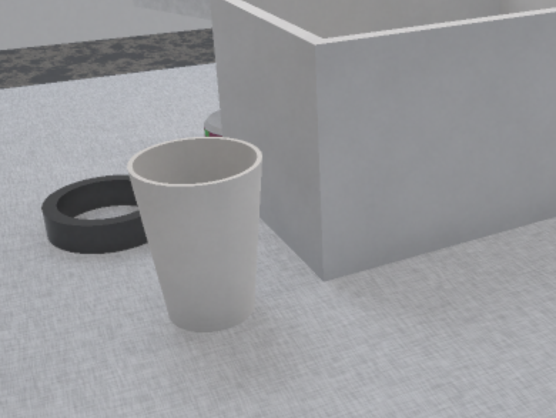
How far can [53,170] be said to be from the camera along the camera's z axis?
0.793 m

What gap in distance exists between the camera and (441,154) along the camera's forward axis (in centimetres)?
57.3

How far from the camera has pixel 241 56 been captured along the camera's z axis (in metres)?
0.631

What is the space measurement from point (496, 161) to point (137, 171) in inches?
10.43

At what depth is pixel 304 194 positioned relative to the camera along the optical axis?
0.572 m

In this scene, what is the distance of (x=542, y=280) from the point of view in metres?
0.556

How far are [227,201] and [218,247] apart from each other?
0.102 feet

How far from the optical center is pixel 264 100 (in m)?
0.605

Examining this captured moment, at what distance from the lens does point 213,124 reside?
0.785 meters

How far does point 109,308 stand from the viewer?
0.560 m

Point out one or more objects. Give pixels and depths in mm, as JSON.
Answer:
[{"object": "cup", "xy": [201, 226], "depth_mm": 483}]

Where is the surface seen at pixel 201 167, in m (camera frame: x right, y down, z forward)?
(-0.050, -0.028, 0.546)

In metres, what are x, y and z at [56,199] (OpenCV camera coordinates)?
(-0.176, -0.008, 0.672)

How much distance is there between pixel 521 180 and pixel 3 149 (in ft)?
1.716

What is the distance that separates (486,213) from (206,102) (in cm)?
45.0
